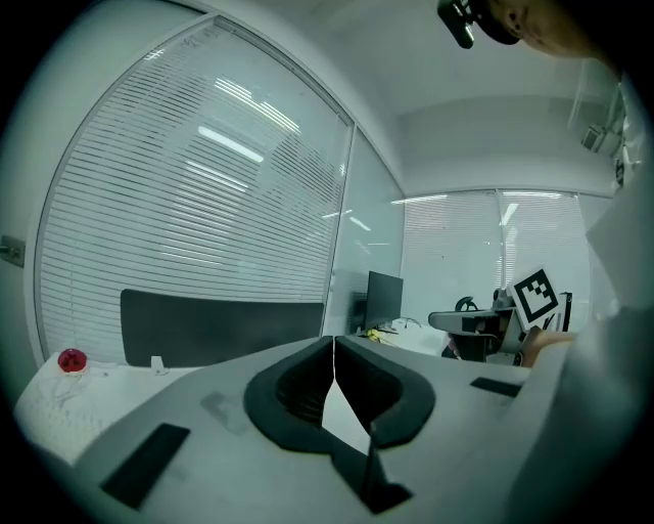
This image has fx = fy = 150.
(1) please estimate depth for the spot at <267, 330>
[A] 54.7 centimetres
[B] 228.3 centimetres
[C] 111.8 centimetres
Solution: A
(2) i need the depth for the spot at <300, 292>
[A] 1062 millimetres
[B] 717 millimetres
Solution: B
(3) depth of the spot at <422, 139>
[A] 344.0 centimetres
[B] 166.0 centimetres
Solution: B
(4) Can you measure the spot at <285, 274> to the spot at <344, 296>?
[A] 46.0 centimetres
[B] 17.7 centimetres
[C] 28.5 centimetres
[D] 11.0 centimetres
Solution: A
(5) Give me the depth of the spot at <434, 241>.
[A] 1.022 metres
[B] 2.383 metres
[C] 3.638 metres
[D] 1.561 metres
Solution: D
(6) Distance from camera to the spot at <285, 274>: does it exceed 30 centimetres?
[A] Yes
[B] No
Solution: A
